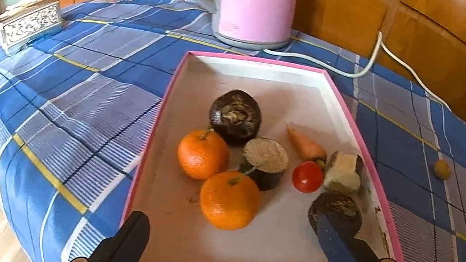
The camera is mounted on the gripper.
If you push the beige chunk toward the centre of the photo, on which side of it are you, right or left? Right
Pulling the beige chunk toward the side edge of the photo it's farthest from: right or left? Left
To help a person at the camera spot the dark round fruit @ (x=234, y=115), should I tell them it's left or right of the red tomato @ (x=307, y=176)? Left
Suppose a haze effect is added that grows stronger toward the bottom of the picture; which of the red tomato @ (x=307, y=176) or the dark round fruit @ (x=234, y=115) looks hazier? The red tomato
